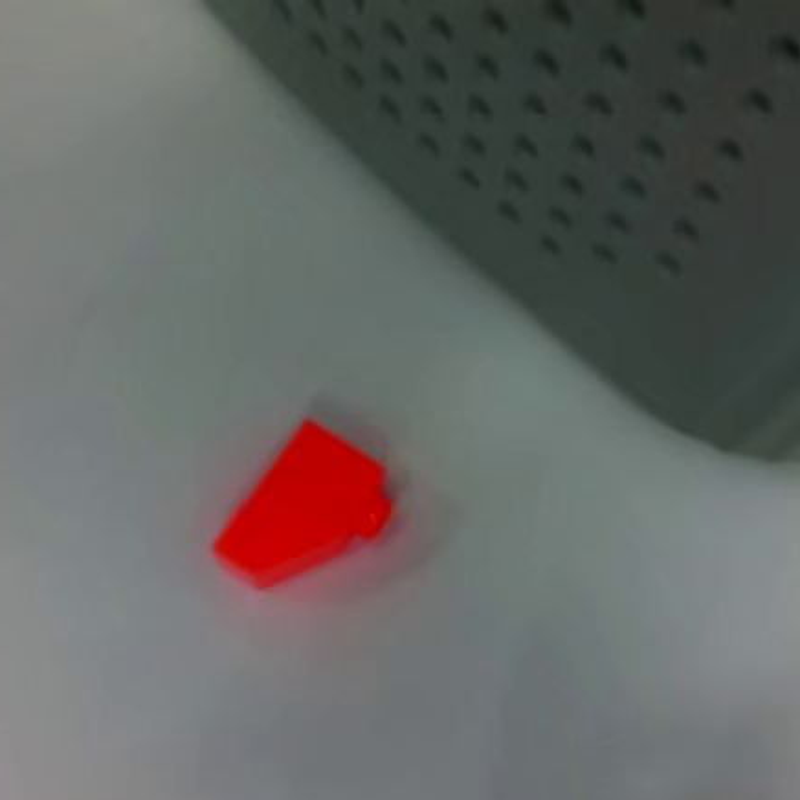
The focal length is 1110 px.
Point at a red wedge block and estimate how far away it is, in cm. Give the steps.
Position in the image: (303, 505)
Endpoints: (259, 588), (365, 449)
Size in pixels = sqrt((365 - 259)**2 + (588 - 449)**2) = 175 px
Physical size ~ 3.4 cm
Distance from the camera = focal length * physical size / size in pixels = 1110 * 3.4 / 175 = 21.6 cm
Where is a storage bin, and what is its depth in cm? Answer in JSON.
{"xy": [654, 166], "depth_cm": 15.5}
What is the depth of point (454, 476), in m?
0.232
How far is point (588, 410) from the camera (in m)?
0.235
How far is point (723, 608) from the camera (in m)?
0.222
